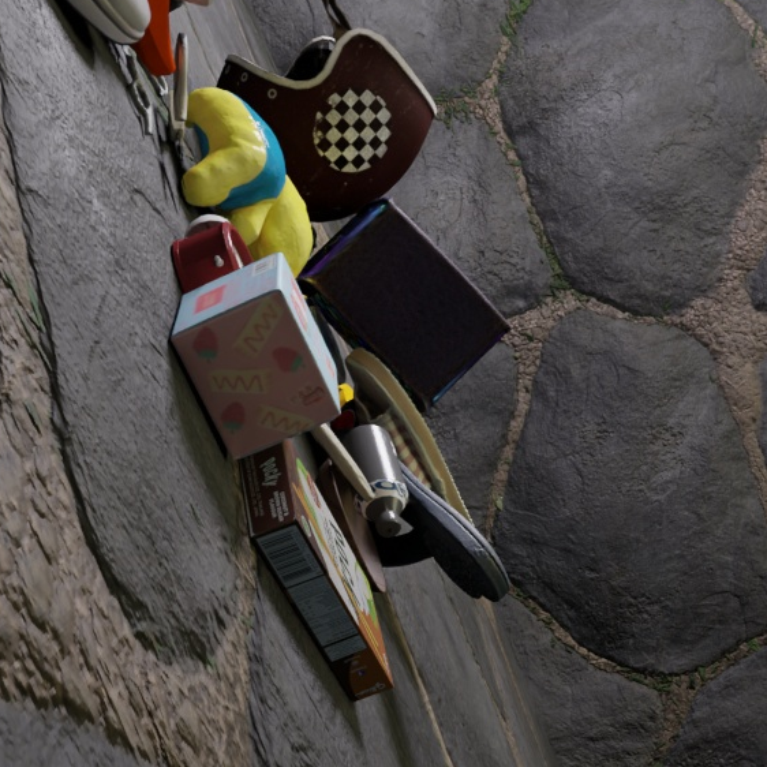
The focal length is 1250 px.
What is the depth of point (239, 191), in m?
1.09
